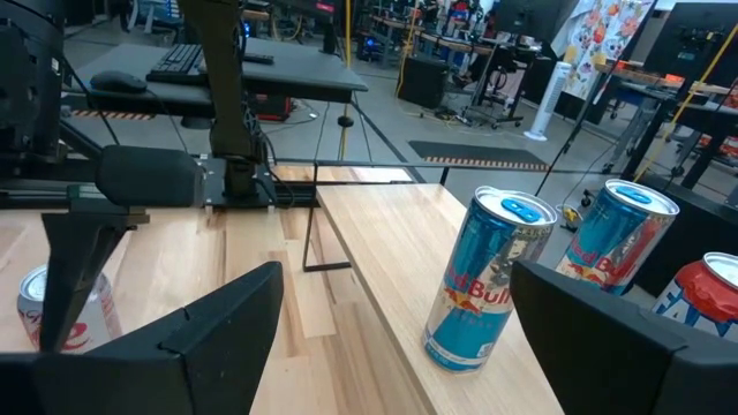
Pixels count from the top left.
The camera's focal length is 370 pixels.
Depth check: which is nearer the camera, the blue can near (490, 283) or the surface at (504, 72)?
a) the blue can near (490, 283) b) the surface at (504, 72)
a)

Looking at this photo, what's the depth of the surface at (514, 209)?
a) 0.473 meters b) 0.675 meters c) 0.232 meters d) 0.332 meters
c)

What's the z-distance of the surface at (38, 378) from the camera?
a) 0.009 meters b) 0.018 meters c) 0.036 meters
c)

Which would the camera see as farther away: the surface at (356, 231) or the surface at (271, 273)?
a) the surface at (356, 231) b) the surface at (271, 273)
a)

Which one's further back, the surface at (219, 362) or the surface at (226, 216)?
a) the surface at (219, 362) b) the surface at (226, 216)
b)

